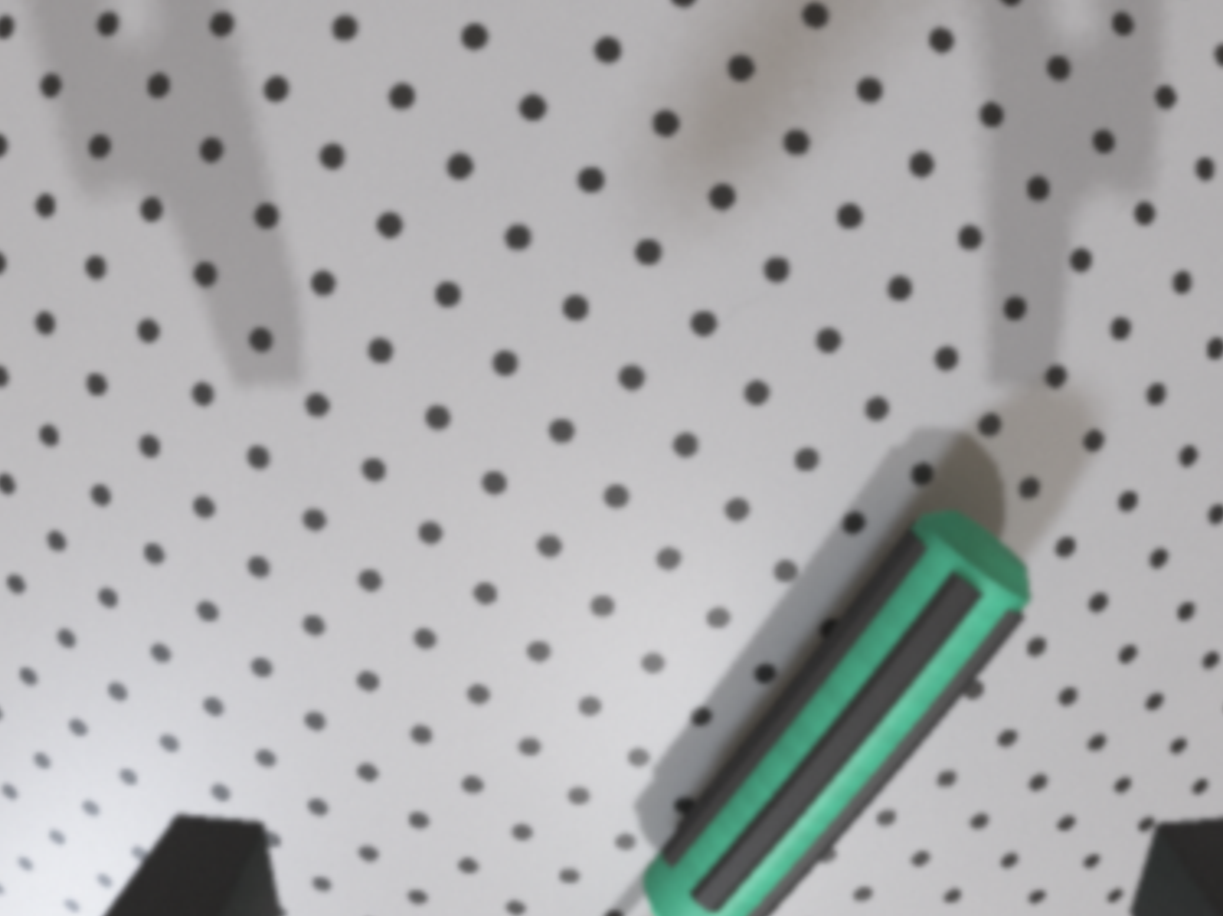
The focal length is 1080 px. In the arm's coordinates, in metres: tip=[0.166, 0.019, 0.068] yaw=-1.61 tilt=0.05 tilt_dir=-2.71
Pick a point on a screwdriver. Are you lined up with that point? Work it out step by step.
Screwdriver: pixel (822, 747)
Going straight down, the gripper lands at: (684, 616)
Offset right in the image ≈ 0.018 m
Offset up in the image ≈ -0.010 m
Image right, in the arm's axes = (cos(yaw), sin(yaw)) = (cos(-1.61), sin(-1.61)) = (-0.039, -0.999)
Image up, in the arm's axes = (-sin(yaw), cos(yaw)) = (0.999, -0.039)
Move = offset right × image right + offset up × image up = 0.018 × (-0.039, -0.999) + (-0.010) × (0.999, -0.039) = (-0.011, -0.018) m
New position = tip + move = (0.166, 0.019) + (-0.011, -0.018) = (0.155, 0.001) m
Length of the move = √((-0.011)² + (-0.018)²) = 0.021 m
Lined up (within 0.02 m)? 0.021 ≥ 0.02, so no
